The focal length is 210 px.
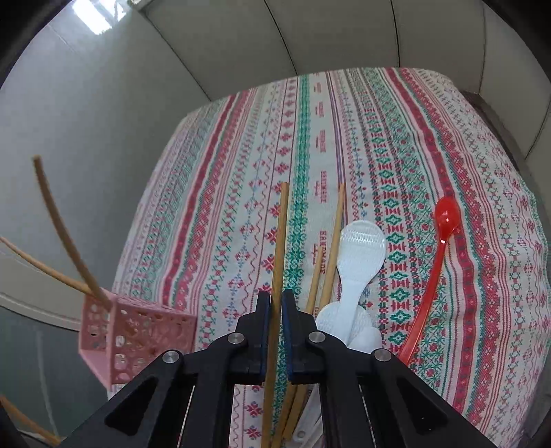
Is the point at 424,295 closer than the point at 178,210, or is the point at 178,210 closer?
the point at 424,295

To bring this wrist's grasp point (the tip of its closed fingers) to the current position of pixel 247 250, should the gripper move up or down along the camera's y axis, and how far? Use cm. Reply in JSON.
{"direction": "up", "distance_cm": 2.7}

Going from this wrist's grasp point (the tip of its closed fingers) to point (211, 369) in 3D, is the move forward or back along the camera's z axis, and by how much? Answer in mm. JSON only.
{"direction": "back", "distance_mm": 69}

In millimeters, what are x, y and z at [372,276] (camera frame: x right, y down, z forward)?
(80, 29, 163)

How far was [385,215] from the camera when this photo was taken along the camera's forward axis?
0.180m

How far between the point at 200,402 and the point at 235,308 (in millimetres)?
149

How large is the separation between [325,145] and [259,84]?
0.713 meters

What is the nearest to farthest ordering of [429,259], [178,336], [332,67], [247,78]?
[429,259], [178,336], [332,67], [247,78]

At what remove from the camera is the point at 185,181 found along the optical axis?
0.980ft

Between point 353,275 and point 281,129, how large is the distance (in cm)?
22.1

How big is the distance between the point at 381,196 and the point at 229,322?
191 mm

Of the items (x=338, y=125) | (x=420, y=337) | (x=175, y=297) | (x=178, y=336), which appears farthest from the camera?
(x=338, y=125)

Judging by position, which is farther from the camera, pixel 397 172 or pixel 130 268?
pixel 130 268

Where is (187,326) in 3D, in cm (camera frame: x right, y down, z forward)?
(-9.0, 8.4, 18.8)

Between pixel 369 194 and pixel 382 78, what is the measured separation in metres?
0.260

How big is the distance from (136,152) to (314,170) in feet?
1.818

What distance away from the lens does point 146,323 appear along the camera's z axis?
139 mm

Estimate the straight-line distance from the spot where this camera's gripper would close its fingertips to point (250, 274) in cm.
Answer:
8.0

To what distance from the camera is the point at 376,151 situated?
208 millimetres

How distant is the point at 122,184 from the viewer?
452 millimetres

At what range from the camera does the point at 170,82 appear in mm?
544

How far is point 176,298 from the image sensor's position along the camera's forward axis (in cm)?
21.9

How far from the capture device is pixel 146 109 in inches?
19.01

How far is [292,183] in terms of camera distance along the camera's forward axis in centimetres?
22.9

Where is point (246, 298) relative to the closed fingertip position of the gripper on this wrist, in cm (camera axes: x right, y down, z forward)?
(-3.0, 1.7, 6.3)

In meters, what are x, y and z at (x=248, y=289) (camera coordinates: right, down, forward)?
(-0.027, 0.045, 0.196)
